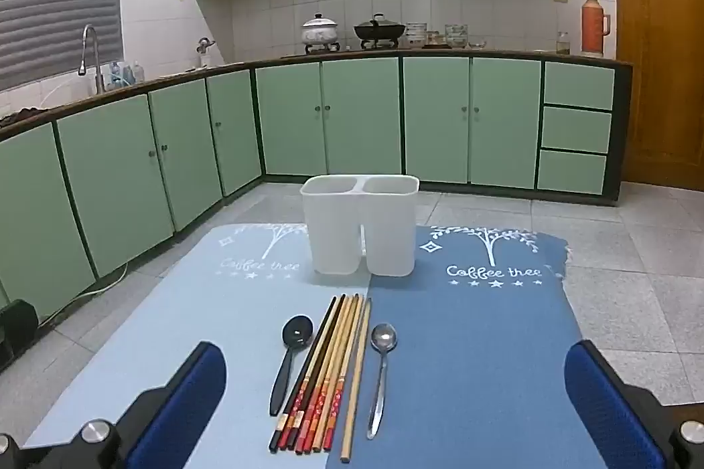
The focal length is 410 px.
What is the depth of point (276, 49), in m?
2.715
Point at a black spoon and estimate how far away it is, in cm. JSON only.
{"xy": [299, 327], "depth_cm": 44.5}
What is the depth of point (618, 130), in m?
1.849
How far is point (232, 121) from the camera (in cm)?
218.1
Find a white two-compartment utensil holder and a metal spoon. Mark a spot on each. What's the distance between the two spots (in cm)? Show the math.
White two-compartment utensil holder: at (340, 203), depth ~ 51.5 cm
Metal spoon: at (385, 339), depth ~ 43.4 cm
Difference across the image ~ 16.3 cm
Depth difference = 51.5 - 43.4 = 8.1 cm
Straight-line distance = sqrt(difference across the image**2 + depth difference**2) = sqrt(16.3**2 + 8.1**2) = 18.2 cm
